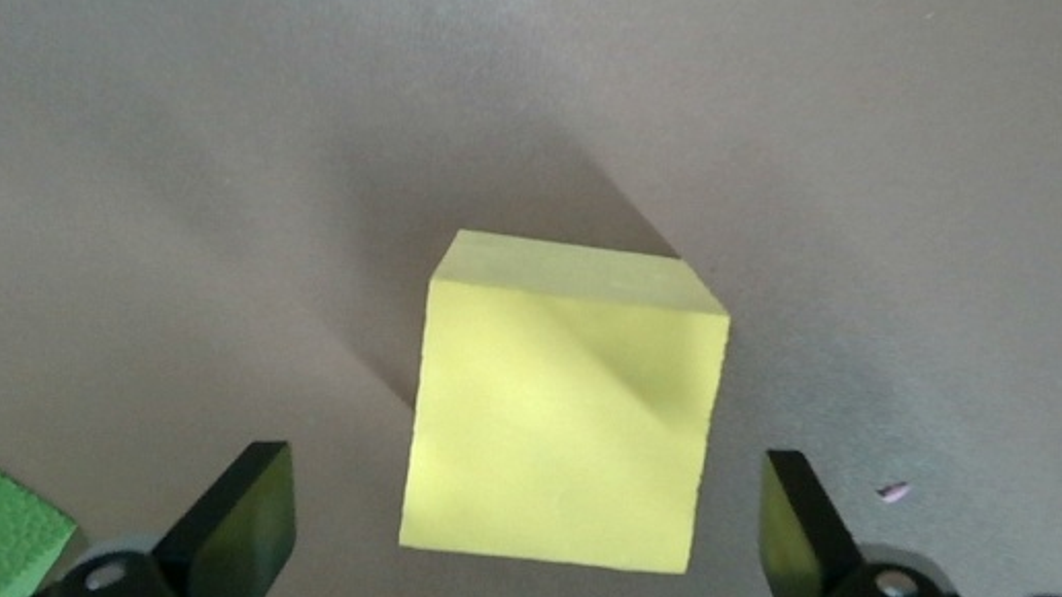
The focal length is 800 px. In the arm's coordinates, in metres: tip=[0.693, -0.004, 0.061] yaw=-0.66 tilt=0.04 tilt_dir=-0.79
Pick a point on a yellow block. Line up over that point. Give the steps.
Yellow block: pixel (569, 359)
Going straight down, the gripper lands at: (529, 475)
Offset right in the picture ≈ 0.010 m
Offset up in the picture ≈ 0.025 m
Picture right, in the arm's axes = (cos(yaw), sin(yaw)) = (cos(-0.66), sin(-0.66)) = (0.790, -0.613)
Picture up, in the arm's axes = (-sin(yaw), cos(yaw)) = (0.613, 0.790)
Move = offset right * picture right + offset up * picture up = 0.010 * (0.790, -0.613) + 0.025 * (0.613, 0.790) = (0.023, 0.014) m
Goal = tip + move = (0.693, -0.004) + (0.023, 0.014) = (0.716, 0.010) m
Distance to move = sqrt(0.023^2 + 0.014^2) = 0.027 m
Lined up before moving (within 0.02 m)? 0.027 >= 0.02, so no
